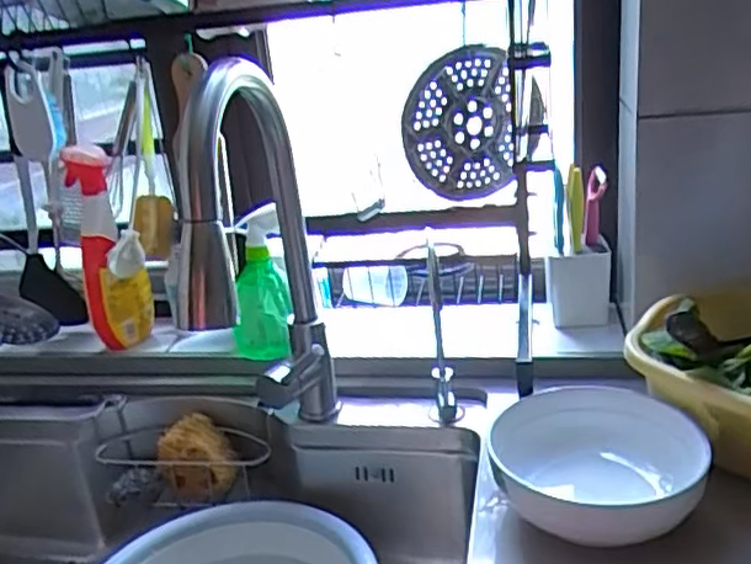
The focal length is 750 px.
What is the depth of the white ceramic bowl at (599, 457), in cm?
66.9
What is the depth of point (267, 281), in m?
0.941
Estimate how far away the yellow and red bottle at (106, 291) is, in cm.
104.4
